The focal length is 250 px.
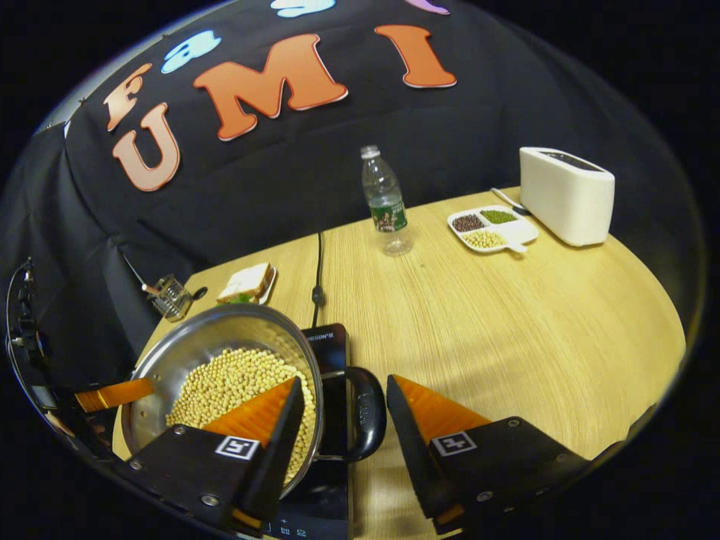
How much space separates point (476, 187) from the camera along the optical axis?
0.648m

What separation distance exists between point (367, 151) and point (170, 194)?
65.3 cm

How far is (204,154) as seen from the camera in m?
0.506

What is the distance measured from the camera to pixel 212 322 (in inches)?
9.34

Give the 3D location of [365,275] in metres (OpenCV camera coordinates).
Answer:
(0.010, 0.011, 0.429)

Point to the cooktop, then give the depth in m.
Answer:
(330, 341), 0.264 m

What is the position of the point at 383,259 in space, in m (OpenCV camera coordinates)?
(0.045, -0.023, 0.455)

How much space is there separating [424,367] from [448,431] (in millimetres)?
193

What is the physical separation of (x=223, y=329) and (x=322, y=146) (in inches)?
21.43

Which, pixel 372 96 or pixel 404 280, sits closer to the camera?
pixel 404 280

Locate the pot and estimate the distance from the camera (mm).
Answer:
[196, 352], 236 mm

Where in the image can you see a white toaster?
(566,195)

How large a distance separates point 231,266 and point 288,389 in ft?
1.821

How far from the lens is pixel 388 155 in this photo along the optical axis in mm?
577

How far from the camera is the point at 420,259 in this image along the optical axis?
1.404ft

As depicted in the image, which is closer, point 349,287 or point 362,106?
point 349,287

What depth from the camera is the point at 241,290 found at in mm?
396

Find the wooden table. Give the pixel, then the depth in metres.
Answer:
(534,322), 0.249 metres

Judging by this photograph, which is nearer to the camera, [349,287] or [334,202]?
[349,287]

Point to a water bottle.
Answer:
(386, 202)

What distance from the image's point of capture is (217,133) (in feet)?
1.554

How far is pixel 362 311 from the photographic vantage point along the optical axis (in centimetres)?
35.9
